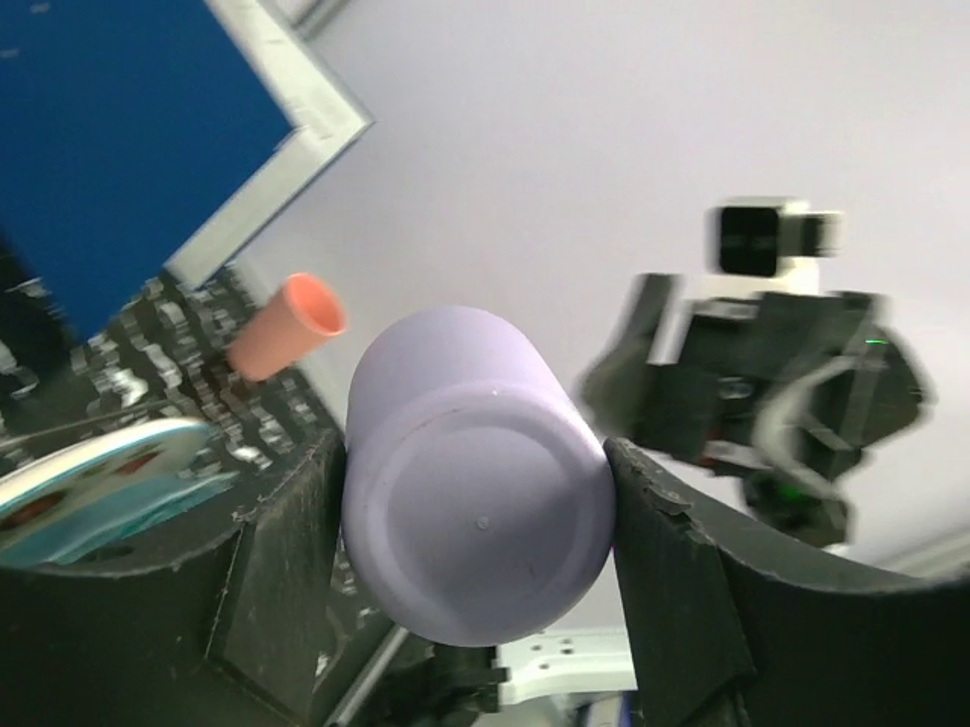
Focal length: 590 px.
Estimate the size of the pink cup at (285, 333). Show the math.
True size ≈ 15.3 cm
Opposite edges: (242, 377), (330, 289)
Size in the image = √((330 − 242)² + (377 − 289)²) = 124 px
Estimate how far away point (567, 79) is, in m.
0.744
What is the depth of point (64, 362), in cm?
54.0
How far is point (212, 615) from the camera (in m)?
0.069
